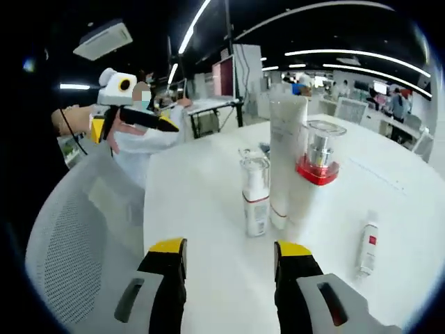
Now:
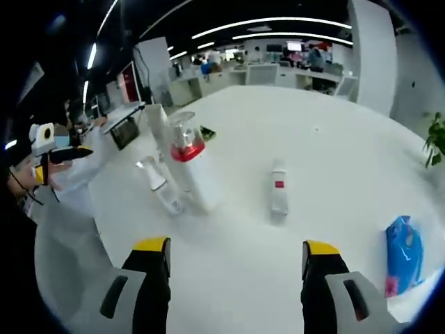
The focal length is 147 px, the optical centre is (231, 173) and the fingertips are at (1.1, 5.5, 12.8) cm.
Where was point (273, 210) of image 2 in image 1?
[361, 267]
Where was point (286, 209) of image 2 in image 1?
[370, 270]
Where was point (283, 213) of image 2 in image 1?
[367, 272]
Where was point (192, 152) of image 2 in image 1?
[327, 176]
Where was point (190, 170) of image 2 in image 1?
[316, 196]
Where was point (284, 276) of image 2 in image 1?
out of view
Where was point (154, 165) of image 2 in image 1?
[263, 171]
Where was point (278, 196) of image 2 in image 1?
[369, 253]
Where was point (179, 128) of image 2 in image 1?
[322, 139]
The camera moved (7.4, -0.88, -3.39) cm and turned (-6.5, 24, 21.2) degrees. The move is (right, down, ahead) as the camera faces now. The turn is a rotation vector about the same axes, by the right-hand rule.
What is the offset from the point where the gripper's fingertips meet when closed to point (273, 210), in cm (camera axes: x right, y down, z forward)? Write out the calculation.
In image 1: (361, 267)
Lens distortion: too large to triangulate
Estimated depth: about 20.8 cm
Right of the camera: about 6.3 cm
Down from the camera: about 5.5 cm
From the fingertips = (right, down, depth) - fingertips = (6.3, 5.5, 20.8) - (1.1, 5.5, 12.8) = (5.2, 0.0, 8.0) cm
Between the fingers? no
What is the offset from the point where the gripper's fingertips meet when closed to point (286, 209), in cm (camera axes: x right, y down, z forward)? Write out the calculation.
In image 1: (370, 270)
Lens distortion: too large to triangulate
Estimated depth: about 20.2 cm
Right of the camera: about 8.1 cm
Down from the camera: about 5.4 cm
From the fingertips = (right, down, depth) - fingertips = (8.1, 5.4, 20.2) - (1.1, 5.5, 12.8) = (7.0, -0.1, 7.4) cm
Between the fingers? no
